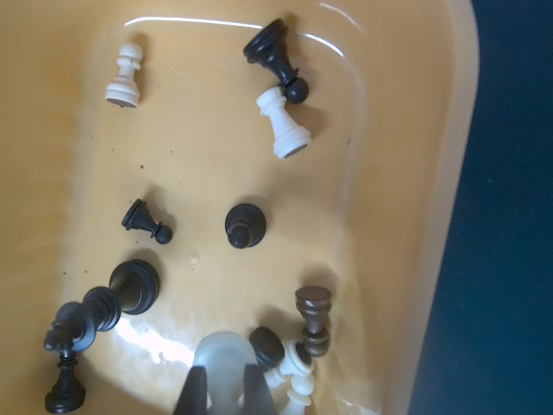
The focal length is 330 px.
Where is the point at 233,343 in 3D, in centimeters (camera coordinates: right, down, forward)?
(-1.3, 3.6, 9.6)

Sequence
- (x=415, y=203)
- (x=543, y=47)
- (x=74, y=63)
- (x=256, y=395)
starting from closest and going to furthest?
(x=256, y=395)
(x=415, y=203)
(x=74, y=63)
(x=543, y=47)

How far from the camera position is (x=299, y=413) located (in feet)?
0.53

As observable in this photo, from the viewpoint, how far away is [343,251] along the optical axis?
0.17 m

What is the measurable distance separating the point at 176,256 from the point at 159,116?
67mm

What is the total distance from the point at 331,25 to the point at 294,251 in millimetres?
97

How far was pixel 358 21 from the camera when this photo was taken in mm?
145

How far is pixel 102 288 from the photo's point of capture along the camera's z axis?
0.13 meters

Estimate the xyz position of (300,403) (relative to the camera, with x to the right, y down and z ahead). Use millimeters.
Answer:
(9, 85, 162)

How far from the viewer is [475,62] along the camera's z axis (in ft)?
0.33

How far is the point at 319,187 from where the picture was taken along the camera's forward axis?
166 mm

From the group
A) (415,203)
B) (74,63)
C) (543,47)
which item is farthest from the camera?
(543,47)

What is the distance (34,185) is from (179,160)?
0.224ft

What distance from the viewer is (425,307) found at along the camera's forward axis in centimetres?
10.2

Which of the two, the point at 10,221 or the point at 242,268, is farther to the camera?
the point at 242,268

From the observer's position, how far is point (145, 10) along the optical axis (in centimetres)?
15.0

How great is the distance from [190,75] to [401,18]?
0.09 meters

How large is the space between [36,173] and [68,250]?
4.5cm

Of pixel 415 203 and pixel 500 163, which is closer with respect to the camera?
pixel 415 203

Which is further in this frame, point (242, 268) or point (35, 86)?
point (242, 268)

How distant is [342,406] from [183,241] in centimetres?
9.6

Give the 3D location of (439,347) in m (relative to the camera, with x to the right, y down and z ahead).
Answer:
(0.074, 0.061, 0.177)

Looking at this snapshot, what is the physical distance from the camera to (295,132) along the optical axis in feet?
0.49
